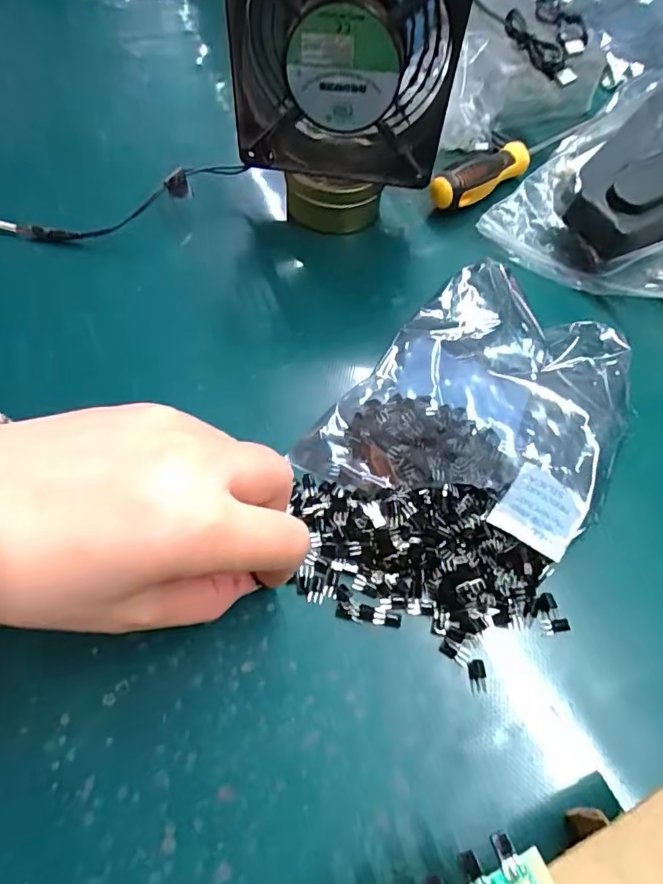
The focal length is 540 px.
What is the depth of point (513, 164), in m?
0.369
